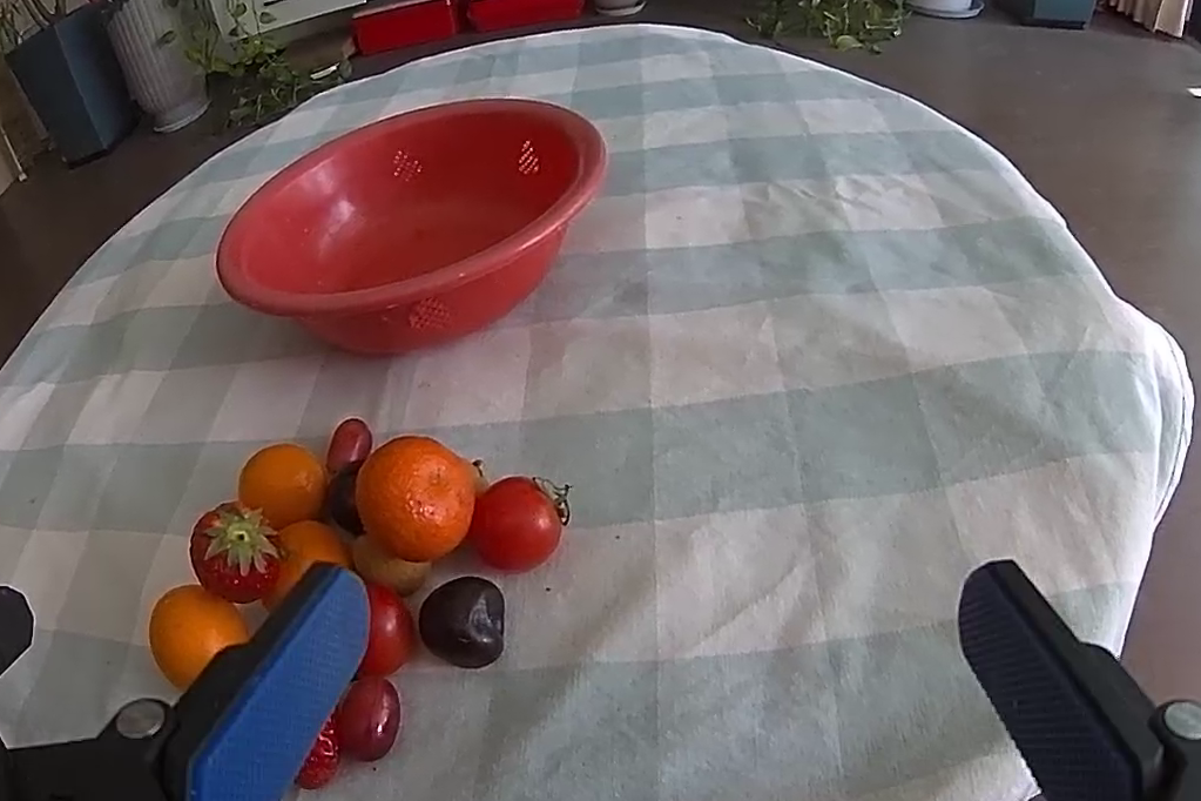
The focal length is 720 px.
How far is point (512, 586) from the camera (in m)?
0.23
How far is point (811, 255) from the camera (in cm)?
34.7
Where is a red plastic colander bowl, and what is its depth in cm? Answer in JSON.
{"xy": [426, 222], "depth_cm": 39.6}
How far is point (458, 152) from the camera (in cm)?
39.4
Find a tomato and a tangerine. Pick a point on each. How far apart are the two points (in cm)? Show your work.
Tomato: at (518, 519), depth ≈ 22.5 cm
Tangerine: at (413, 487), depth ≈ 20.6 cm
Offset across the image ≈ 3.1 cm
Depth offset = 22.5 - 20.6 = 1.9 cm
Straight-line distance = √(offset across the image² + depth offset²) = √(3.1² + 1.9²) = 3.6 cm
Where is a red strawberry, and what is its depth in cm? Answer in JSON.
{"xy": [231, 540], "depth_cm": 19.0}
